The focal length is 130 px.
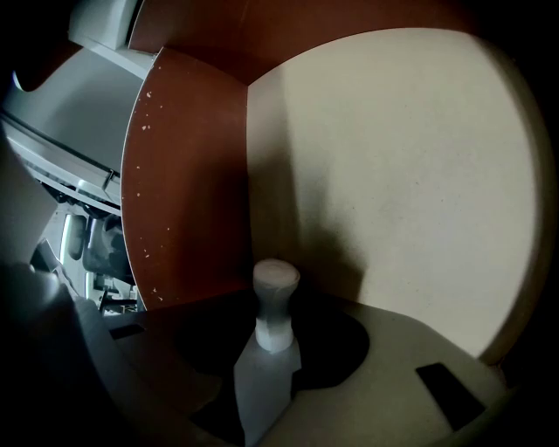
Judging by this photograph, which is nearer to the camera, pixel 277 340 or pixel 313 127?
pixel 313 127

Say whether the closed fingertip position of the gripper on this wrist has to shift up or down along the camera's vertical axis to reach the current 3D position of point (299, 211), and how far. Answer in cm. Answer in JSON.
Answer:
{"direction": "up", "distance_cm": 6.2}

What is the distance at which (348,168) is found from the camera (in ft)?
0.228

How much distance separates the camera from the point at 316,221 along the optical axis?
0.088 m

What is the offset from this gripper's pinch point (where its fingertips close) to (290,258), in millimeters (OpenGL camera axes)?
(17, 25, -1)

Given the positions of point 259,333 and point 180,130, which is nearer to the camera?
point 180,130

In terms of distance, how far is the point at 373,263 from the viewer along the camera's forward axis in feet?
0.221

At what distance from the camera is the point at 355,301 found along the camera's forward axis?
0.255 feet

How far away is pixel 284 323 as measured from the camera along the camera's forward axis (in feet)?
0.331

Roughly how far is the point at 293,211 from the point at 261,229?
0.039m

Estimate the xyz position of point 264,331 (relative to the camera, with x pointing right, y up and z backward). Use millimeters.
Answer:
(-13, -100, -103)

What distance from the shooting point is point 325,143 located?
2.95 inches

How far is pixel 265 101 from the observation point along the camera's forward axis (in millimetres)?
99

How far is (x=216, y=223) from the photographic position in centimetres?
10.3

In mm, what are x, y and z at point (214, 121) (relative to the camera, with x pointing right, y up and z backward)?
(-56, 90, -92)

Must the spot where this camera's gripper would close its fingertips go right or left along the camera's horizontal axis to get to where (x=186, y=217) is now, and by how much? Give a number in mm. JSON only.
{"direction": "left", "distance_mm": 59}

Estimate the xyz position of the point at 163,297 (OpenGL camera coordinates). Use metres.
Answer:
(-0.082, -0.052, -0.070)

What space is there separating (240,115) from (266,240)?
13.1cm

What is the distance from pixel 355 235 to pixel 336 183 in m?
0.033

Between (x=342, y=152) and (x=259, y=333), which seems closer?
(x=342, y=152)

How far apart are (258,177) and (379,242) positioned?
106 mm

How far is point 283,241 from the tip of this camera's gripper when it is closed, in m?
0.041

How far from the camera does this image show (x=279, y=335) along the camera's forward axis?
104mm
